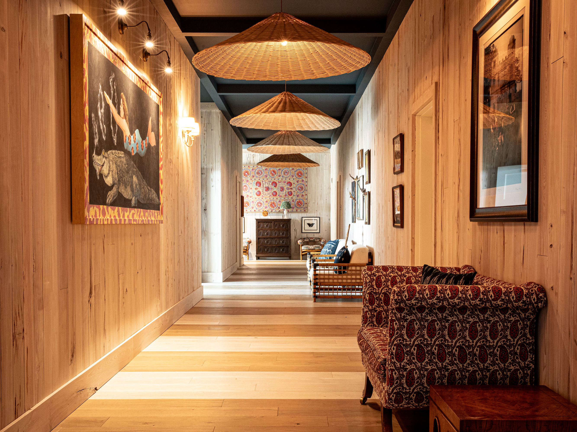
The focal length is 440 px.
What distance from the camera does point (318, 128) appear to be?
200 inches

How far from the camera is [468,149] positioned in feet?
9.52

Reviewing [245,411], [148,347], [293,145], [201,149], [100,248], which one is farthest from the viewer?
[201,149]

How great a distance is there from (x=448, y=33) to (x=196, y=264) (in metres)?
4.38

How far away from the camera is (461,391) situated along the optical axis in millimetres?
1824

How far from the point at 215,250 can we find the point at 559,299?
7.04 meters

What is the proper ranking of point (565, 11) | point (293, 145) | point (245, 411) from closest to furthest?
point (565, 11)
point (245, 411)
point (293, 145)

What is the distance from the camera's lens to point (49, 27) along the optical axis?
8.04ft

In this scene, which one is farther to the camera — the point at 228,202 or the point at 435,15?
the point at 228,202

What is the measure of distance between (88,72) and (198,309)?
3.67 metres

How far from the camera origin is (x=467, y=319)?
1950mm

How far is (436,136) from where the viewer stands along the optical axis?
356 cm

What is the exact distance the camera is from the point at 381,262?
5.87 meters

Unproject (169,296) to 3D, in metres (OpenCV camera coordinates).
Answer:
(-1.31, 0.88, 4.84)

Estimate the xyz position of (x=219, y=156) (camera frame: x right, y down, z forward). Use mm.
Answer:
(-1308, -1140, 8370)

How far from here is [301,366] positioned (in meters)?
3.39

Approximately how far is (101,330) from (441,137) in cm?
292

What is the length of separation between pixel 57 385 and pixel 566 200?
9.03ft

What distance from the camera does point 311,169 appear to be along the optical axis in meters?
14.3

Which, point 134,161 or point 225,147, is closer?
point 134,161

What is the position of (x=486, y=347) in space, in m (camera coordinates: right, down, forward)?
(0.89, 0.59, 1.96)

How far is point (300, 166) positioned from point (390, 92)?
3.89 meters
